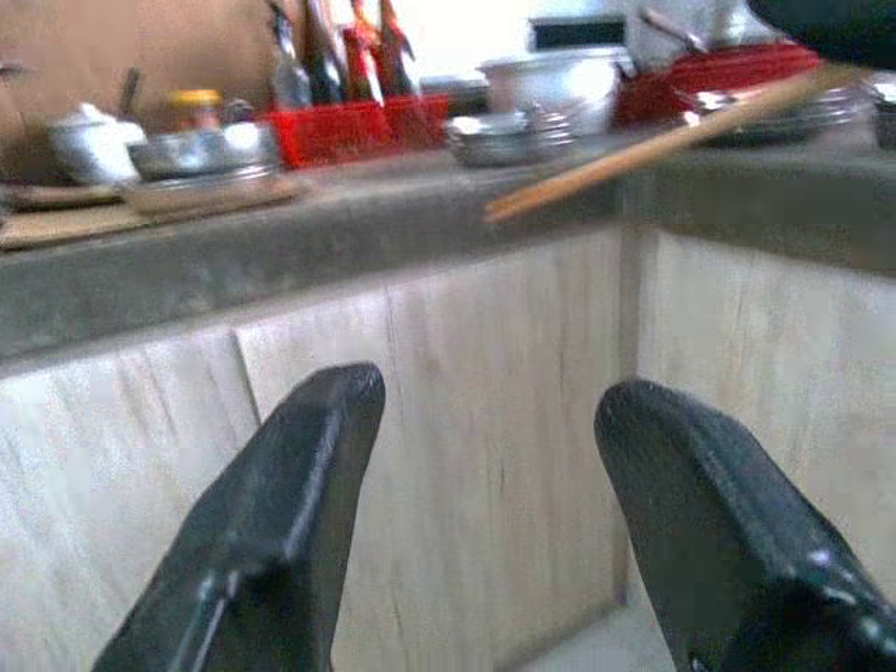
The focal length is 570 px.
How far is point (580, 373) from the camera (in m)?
0.776
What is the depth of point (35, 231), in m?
0.493
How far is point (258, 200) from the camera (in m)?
0.545
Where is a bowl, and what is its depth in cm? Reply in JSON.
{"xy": [185, 154], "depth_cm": 52.5}
